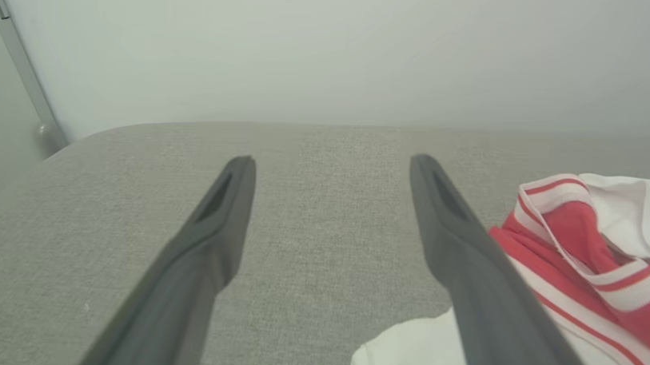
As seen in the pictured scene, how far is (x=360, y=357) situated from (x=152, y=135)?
354mm

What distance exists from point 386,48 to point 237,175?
513 millimetres

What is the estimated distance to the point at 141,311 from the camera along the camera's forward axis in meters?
0.07

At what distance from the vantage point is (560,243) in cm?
20.5

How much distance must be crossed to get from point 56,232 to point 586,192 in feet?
1.20

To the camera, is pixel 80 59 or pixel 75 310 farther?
pixel 80 59

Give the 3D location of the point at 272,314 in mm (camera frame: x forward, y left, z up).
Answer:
(235, 30, -75)

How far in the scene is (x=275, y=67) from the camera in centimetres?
61.1

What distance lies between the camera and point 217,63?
24.59 inches

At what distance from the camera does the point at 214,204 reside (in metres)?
0.09

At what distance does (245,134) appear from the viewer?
0.43 m

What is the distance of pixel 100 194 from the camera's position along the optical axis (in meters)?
0.35

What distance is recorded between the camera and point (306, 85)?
618 mm

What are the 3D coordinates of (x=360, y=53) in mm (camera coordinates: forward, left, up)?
(571, -54, 195)

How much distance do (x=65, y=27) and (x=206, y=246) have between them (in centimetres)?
73.9

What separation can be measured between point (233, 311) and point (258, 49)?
461mm

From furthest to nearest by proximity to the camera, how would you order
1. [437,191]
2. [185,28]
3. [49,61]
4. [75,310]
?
[49,61] > [185,28] > [75,310] > [437,191]

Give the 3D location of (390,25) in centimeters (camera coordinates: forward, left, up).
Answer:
(53.8, -9.4, 22.6)

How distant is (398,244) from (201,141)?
0.26 meters

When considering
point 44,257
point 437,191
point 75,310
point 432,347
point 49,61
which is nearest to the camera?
point 437,191

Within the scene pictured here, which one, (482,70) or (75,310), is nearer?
(75,310)

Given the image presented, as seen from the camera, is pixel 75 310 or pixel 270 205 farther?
pixel 270 205

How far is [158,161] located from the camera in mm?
389
